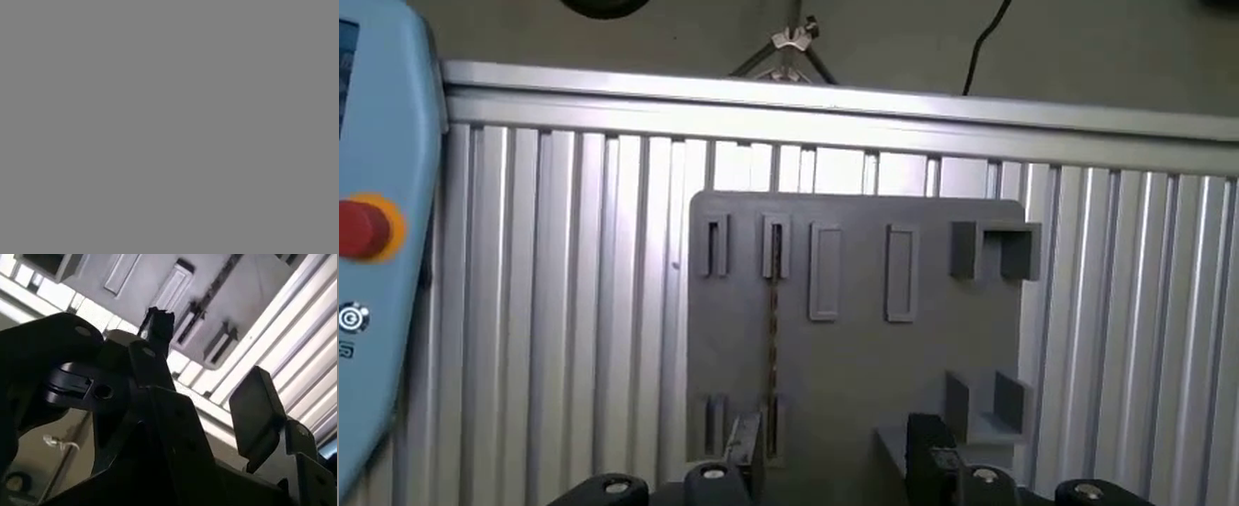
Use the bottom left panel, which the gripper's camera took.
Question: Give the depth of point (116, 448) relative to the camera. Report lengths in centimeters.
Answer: 9.6 cm from the camera.

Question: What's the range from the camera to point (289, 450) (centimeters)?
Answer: I'd say 10.4 cm.

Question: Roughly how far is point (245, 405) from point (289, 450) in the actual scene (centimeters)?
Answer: Around 3.9 cm, point to point.

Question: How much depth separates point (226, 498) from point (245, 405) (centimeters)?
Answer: About 6.9 cm further away.

